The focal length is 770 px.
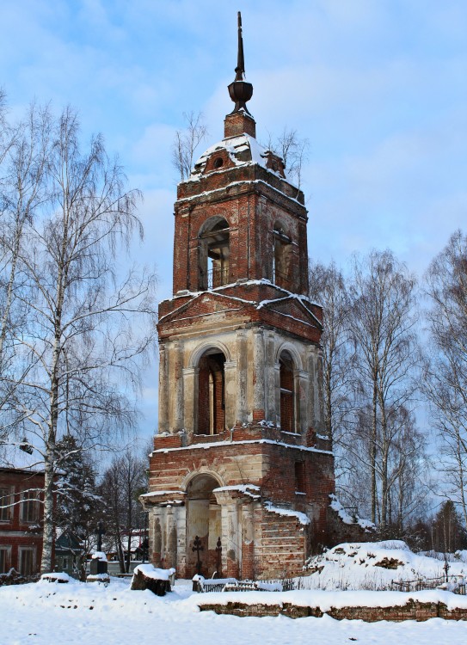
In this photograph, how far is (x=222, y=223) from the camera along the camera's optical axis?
24.8 meters

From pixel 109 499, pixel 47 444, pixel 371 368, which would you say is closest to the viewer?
pixel 47 444

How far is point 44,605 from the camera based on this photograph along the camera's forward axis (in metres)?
15.2

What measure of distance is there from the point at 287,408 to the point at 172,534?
5.09m

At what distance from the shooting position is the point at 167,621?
13.0 m

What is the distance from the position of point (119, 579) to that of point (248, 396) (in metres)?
5.85

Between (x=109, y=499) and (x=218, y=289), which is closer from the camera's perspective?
(x=218, y=289)

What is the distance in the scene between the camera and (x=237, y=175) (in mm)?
23750

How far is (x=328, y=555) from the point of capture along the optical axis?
19.5 m

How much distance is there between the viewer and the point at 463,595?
12.1m

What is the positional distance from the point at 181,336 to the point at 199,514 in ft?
17.2

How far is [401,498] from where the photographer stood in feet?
104

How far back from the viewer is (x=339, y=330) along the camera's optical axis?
28.7 m

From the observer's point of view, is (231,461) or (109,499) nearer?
(231,461)

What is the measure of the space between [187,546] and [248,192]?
10505mm

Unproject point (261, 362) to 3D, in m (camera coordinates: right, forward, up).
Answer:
(0.77, 21.36, -1.11)

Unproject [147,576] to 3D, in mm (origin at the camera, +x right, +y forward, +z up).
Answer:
(-1724, 15398, -5095)

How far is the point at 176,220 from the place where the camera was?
25.0m

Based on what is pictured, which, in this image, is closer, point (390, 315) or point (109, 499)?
point (390, 315)

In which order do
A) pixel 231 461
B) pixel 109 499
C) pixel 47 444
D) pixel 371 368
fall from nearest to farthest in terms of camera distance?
pixel 47 444
pixel 231 461
pixel 371 368
pixel 109 499

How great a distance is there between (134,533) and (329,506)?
3003cm

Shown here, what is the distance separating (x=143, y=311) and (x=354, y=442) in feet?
40.8

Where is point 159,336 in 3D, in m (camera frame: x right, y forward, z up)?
(-2.27, 23.56, -0.44)
